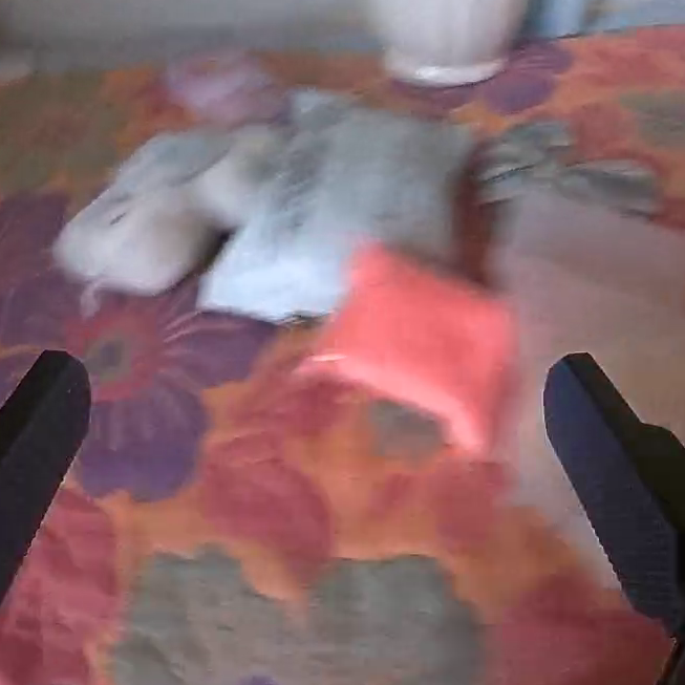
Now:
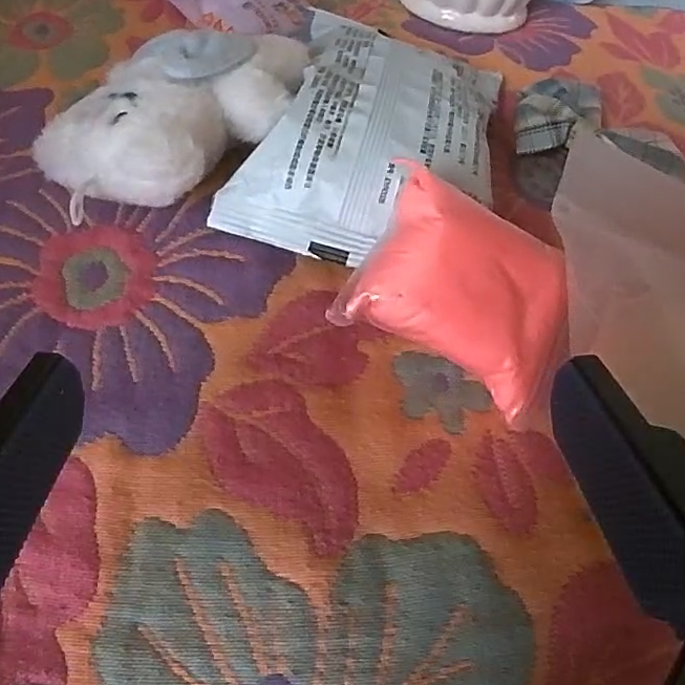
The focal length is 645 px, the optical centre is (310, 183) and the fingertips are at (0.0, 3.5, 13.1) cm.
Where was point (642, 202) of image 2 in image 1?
[582, 245]
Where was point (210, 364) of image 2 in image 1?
[206, 422]
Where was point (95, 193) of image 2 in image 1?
[104, 285]
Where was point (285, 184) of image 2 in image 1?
[264, 262]
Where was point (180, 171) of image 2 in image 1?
[171, 261]
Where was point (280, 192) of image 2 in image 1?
[260, 270]
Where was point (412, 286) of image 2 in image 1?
[369, 345]
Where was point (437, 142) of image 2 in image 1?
[396, 208]
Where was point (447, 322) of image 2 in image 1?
[403, 373]
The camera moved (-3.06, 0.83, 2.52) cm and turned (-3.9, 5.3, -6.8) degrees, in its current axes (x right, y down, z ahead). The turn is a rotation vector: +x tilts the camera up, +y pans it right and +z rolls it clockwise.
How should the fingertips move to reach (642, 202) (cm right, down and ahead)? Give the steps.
Match in image 1: (582, 245)
Lens distortion: too large to triangulate
Estimated depth ≈ 16.7 cm
Right of the camera ≈ 9.5 cm
Down from the camera ≈ 0.6 cm
Offset = (right, down, depth) - fingertips = (9.5, 0.6, 16.7) - (0.0, 3.5, 13.1) = (9.5, -2.9, 3.6) cm
If I closed now, would that point be between the fingertips? no
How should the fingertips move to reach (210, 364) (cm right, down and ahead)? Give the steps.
Match in image 1: (206, 422)
Lens distortion: large, but it mostly cancels out here
Corrected for the turn = (206, 422) rotated by (3.9, -5.3, 6.8) degrees = (122, 360)
Parallax in x = 122 - 210 = -88 px
Pixels from centre = 122 - 310 = -188 px
Depth = (focal length * move right - pixels from centre * move ahead) / parallax = (645 * (-3.06) - (-188) * 2.52) / (-88) = (-1973.7 - (-473.76)) / (-88) = -1499.94 / (-88) = 17.0 cm
Right of the camera = (x - centre x) * depth / focal length = (210 - 310) * 17.0 / 645 = -2.6 cm
Down from the camera = (y - centre y) * depth / focal length = (364 - 183) * 17.0 / 645 = 4.8 cm
Offset = (right, down, depth) - fingertips = (-2.6, 4.8, 17.0) - (0.0, 3.5, 13.1) = (-2.6, 1.3, 3.9) cm
If I closed now, would that point be between the fingertips? no
